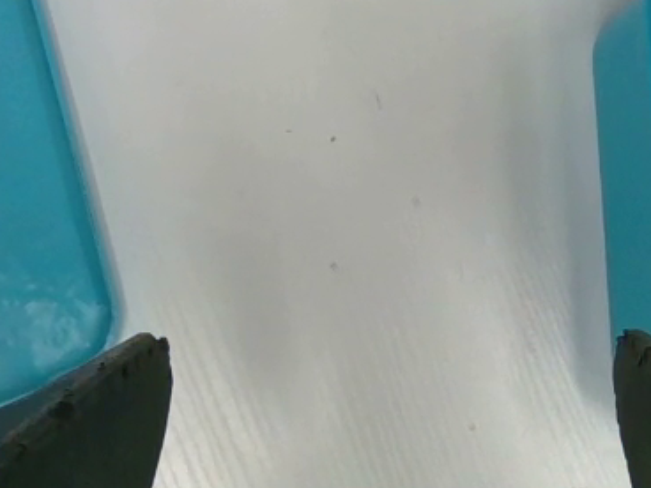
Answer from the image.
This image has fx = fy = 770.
From the lens, the spot at [137, 7] is about thirty-two centimetres away.
The direct distance between the spot at [137, 7] and the spot at [57, 250] works out to ten centimetres.
From the lens, the spot at [485, 310] is about thirty-one centimetres away.
